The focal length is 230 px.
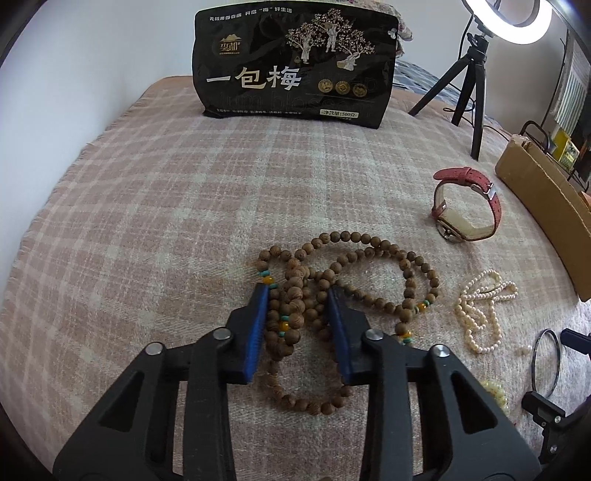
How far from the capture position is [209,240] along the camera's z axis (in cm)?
14.0

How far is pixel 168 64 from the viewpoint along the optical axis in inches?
14.65

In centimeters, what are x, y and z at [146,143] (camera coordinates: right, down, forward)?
(-18.0, -10.8, 21.5)

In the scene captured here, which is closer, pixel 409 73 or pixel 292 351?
pixel 292 351

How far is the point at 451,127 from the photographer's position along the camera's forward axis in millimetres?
310

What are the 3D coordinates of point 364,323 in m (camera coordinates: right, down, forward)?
(0.028, 0.037, 0.085)

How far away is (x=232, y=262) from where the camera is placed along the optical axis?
132 mm

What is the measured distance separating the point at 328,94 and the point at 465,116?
16.12 inches

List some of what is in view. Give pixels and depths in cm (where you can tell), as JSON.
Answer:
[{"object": "tripod", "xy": [469, 81]}, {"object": "black snack bag", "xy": [292, 63], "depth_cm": 20.7}, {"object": "pearl necklace", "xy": [480, 311]}, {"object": "red-strapped watch", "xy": [465, 207], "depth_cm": 17.5}, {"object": "brown wooden bead strand", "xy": [351, 266]}]

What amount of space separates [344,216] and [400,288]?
0.208 feet

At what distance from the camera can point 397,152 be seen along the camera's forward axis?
0.22m

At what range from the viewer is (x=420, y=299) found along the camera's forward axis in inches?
4.78

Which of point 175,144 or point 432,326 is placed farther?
point 175,144

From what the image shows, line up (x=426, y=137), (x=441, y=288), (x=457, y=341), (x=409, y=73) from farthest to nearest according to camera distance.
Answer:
1. (x=409, y=73)
2. (x=426, y=137)
3. (x=441, y=288)
4. (x=457, y=341)

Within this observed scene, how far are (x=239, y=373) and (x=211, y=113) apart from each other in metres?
0.30

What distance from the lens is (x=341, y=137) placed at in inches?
9.00

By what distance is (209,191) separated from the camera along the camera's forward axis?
16.8cm

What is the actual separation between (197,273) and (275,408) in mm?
88
